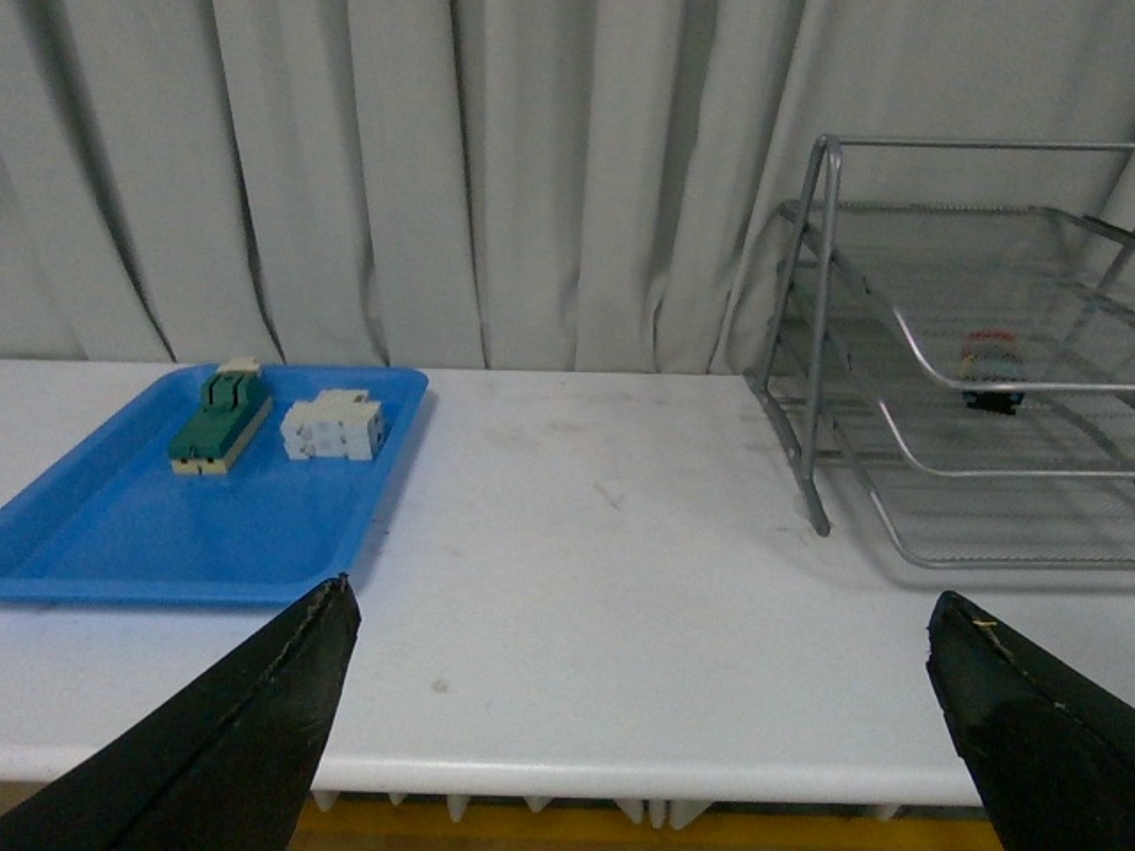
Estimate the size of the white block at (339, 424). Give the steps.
Real span ≈ 8.3 cm
Opposite edges: (282, 423), (383, 426)
Span in pixels = sqrt((383 - 282)^2 + (426 - 423)^2) = 101 px
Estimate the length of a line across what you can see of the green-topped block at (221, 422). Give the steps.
Real span ≈ 5.4 cm
Opposite edges: (198, 408), (250, 440)
Span in pixels = sqrt((250 - 198)^2 + (440 - 408)^2) = 61 px
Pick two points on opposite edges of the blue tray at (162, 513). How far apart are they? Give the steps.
Real span ≈ 25.7 cm
Opposite edges: (34, 483), (384, 488)
Span in pixels = sqrt((384 - 34)^2 + (488 - 483)^2) = 350 px
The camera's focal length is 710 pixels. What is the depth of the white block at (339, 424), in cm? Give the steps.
Depth = focal length * real span / span in pixels = 710 * 8.3 / 101 = 58.3 cm
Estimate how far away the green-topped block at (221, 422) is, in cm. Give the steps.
Depth = focal length * real span / span in pixels = 710 * 5.4 / 61 = 62.9 cm
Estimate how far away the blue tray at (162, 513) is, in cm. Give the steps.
Depth = focal length * real span / span in pixels = 710 * 25.7 / 350 = 52.1 cm
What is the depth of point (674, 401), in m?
0.711
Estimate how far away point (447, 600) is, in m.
0.467
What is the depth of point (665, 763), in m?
0.369
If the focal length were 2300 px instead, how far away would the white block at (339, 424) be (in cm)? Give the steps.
Depth = focal length * real span / span in pixels = 2300 * 8.3 / 101 = 189.0 cm
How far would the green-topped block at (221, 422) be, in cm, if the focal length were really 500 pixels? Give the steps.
Depth = focal length * real span / span in pixels = 500 * 5.4 / 61 = 44.3 cm
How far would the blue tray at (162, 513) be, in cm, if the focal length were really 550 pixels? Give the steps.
Depth = focal length * real span / span in pixels = 550 * 25.7 / 350 = 40.4 cm
